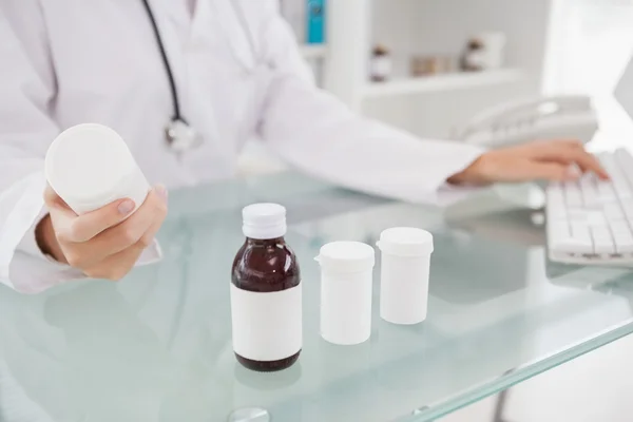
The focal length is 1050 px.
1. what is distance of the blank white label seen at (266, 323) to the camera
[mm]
695
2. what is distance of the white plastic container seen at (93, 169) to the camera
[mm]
688
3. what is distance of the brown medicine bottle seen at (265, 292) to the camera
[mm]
692
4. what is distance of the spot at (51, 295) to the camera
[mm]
823
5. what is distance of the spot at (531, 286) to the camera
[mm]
841
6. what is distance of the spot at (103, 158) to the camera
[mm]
690
